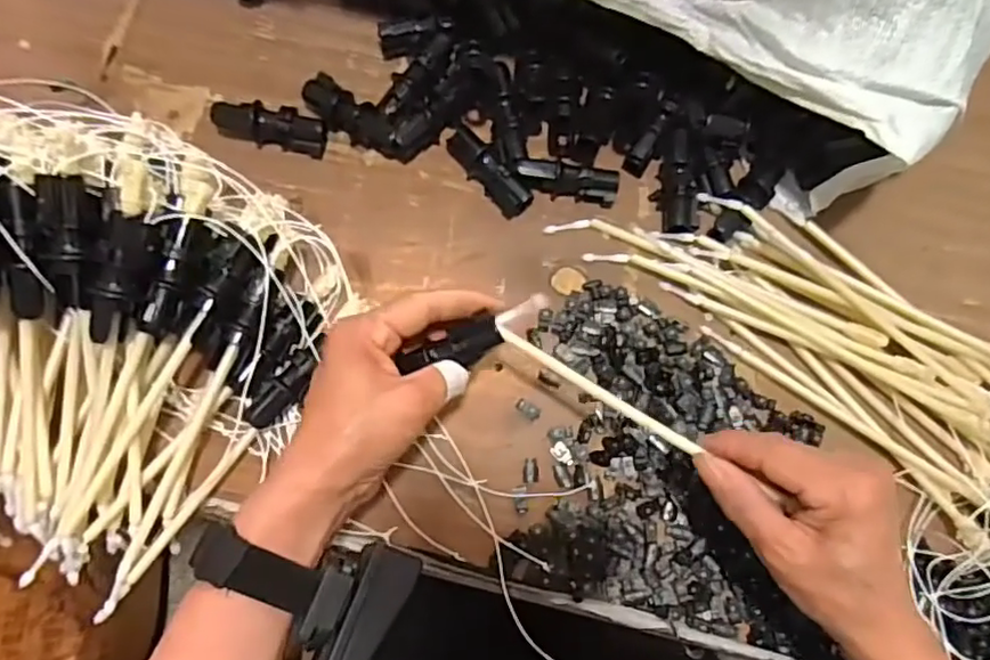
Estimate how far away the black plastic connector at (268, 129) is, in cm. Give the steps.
Edge pixels: (209, 112), (328, 138)
Real size ≈ 7.6 cm
Apparent size = sqrt((328 - 209)^2 + (138 - 112)^2) = 122 px
Focal length ≈ 690 px
Depth = focal length * real size / apparent size = 690 * 7.6 / 122 = 43.0 cm
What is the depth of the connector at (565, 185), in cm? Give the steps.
Edge pixels: (511, 169), (618, 192)
Real size ≈ 7.0 cm
Apparent size = sqrt((618 - 511)^2 + (192 - 169)^2) = 109 px
Depth = focal length * real size / apparent size = 690 * 7.0 / 109 = 44.3 cm
